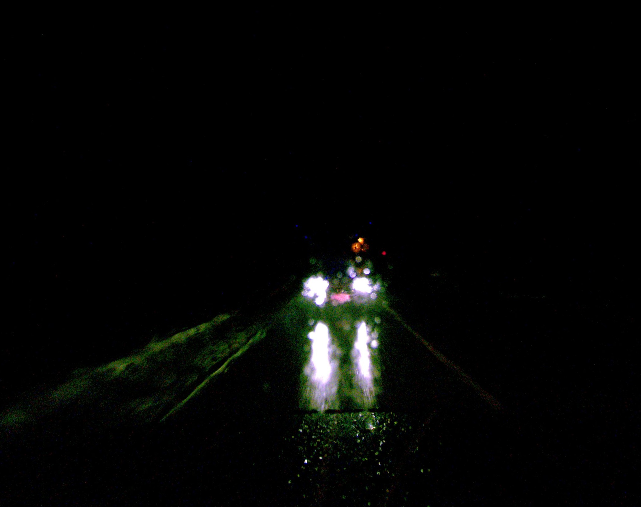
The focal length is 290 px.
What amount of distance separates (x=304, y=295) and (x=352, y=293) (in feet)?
15.6

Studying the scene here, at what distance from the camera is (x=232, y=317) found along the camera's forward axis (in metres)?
8.70

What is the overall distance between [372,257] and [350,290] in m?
58.1

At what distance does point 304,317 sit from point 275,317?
0.90m

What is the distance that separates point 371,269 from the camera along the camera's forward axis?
166 ft

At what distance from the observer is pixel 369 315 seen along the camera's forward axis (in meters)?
8.81

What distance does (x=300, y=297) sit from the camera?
43.8ft

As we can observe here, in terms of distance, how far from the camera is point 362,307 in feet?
33.9

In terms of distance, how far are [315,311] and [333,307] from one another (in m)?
0.96

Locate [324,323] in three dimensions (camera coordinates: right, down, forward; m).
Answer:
(0.11, 1.98, 8.07)

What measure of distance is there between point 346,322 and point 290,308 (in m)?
3.14

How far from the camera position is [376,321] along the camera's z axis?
7.97 m

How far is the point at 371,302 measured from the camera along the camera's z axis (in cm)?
1158

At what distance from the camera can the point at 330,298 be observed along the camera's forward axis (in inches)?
366

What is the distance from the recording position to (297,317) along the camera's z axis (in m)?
8.99

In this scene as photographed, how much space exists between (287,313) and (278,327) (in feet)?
6.07

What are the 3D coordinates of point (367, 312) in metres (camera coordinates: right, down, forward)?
(1.61, 2.03, 9.67)

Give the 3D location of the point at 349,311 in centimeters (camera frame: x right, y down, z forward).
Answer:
(93, 188, 922)
